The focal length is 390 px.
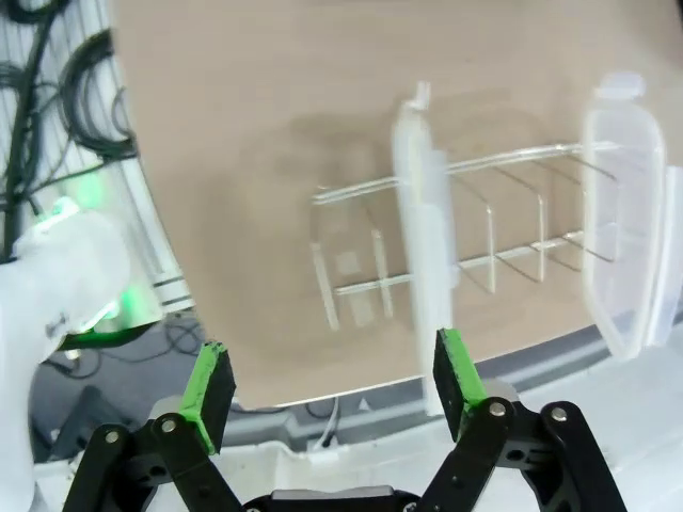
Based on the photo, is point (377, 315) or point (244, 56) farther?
point (377, 315)

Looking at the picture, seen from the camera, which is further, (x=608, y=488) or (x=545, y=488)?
(x=545, y=488)

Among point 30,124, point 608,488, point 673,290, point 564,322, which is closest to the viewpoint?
point 608,488

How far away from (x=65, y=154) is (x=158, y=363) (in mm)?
1142

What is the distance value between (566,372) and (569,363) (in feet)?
0.159

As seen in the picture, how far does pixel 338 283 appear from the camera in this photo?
1.120ft

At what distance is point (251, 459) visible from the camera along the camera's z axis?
1.395 m

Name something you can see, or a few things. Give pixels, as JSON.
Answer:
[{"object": "lids", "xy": [426, 236]}]

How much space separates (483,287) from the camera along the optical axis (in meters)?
0.342

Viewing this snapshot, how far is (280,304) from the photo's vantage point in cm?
34.7

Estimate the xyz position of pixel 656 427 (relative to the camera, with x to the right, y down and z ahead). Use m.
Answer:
(1.190, 0.635, 1.030)

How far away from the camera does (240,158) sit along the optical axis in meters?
0.308

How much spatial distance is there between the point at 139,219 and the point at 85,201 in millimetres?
97

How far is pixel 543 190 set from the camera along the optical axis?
0.314 m

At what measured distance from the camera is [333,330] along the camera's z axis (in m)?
0.354

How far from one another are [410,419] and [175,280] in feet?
4.200

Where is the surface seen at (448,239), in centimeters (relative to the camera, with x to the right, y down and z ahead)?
(8.9, -1.9, 32.8)

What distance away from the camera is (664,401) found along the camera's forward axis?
3.641 feet
